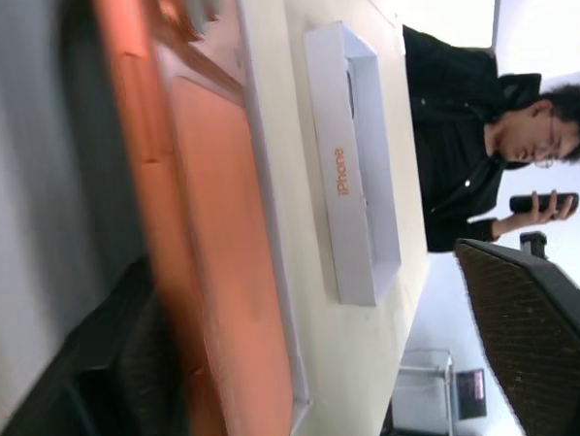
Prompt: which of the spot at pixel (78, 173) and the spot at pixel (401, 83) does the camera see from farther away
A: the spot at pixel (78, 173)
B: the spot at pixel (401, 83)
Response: B

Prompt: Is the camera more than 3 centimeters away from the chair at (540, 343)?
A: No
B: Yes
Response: B

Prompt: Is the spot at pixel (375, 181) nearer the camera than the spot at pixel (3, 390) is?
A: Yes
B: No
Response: B

